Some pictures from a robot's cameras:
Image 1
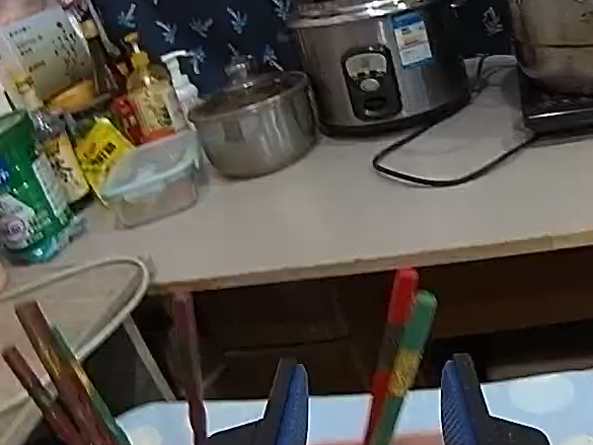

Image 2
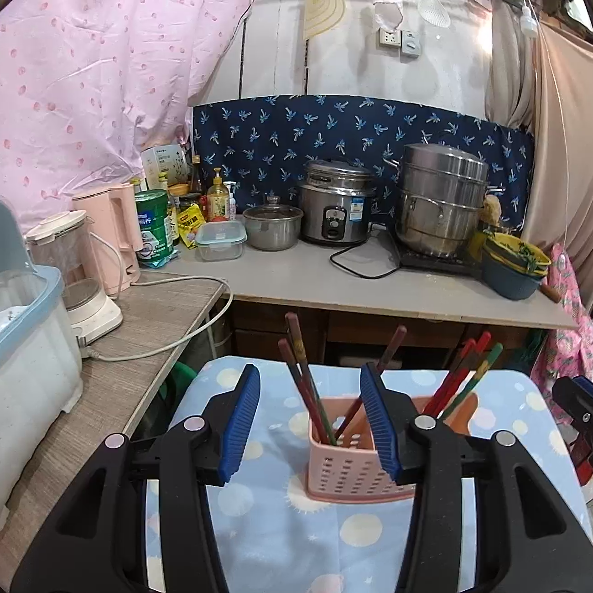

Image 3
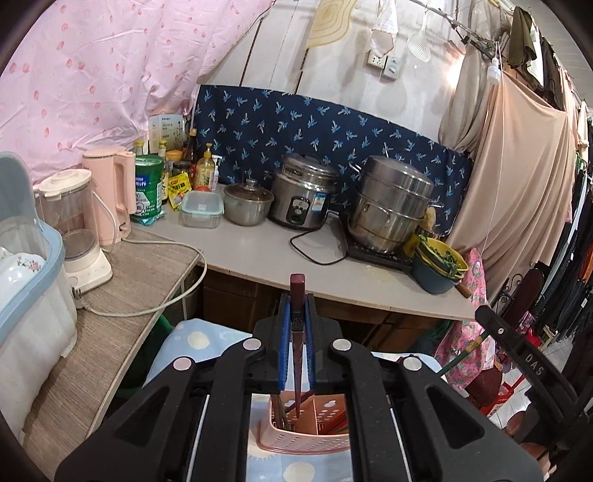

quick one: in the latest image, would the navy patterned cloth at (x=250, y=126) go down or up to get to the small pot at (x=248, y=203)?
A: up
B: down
B
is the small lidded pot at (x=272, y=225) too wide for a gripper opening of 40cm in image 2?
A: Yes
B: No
B
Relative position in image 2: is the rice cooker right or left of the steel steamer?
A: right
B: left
B
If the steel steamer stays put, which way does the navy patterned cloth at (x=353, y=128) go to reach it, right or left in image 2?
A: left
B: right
B
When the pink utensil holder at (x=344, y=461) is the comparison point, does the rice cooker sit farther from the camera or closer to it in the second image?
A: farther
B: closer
A
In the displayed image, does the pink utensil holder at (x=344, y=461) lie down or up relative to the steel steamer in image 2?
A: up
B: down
B
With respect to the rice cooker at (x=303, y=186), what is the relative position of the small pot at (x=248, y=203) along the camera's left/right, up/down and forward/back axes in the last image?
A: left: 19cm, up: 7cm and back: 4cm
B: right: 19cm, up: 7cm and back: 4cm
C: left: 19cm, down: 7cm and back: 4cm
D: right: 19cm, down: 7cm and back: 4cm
C
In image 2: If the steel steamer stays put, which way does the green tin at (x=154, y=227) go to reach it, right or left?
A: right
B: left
A
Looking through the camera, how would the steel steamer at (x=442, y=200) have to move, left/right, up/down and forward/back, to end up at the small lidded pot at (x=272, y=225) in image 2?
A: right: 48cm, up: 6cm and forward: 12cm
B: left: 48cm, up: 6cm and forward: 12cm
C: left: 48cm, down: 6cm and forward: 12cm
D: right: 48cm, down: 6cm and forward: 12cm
C
